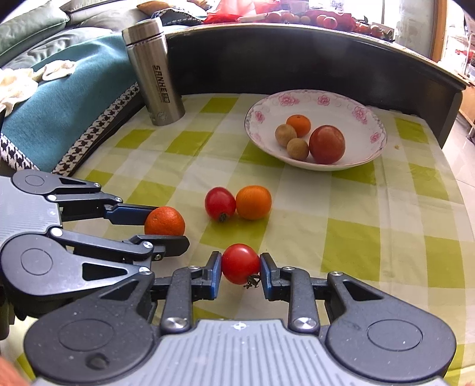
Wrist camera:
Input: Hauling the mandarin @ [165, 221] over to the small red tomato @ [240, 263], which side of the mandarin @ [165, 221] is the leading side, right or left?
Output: right
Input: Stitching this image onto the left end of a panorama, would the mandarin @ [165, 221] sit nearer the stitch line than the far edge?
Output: no
